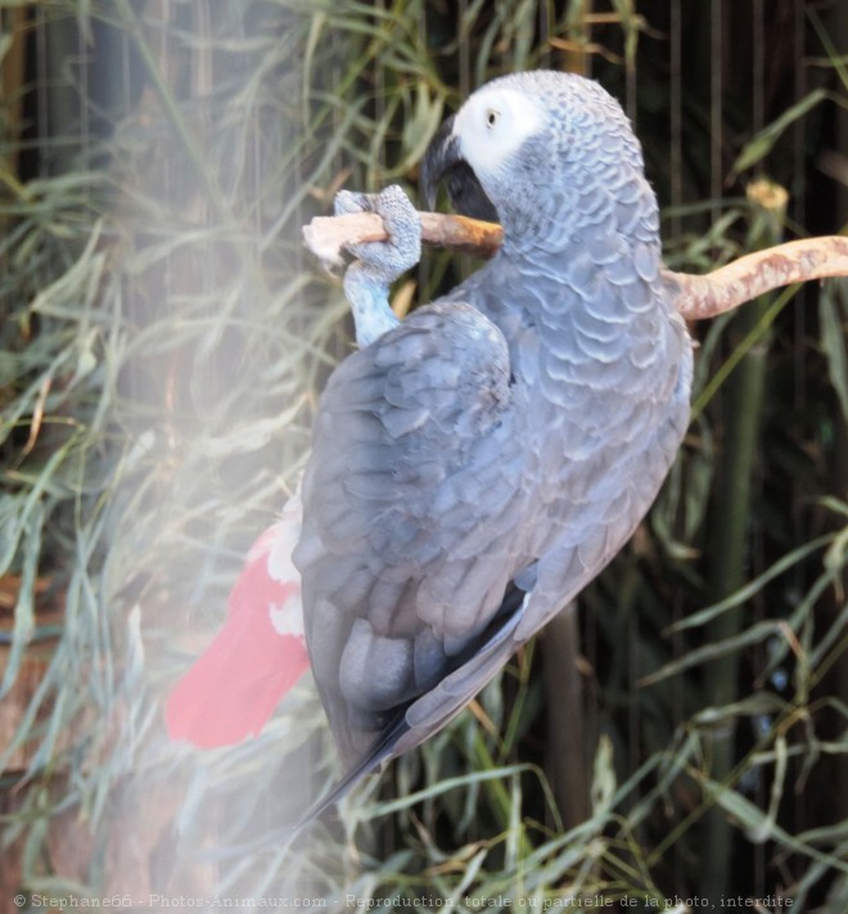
Please work out how wide the branch at column 689, row 286 is.
Answer: 16mm
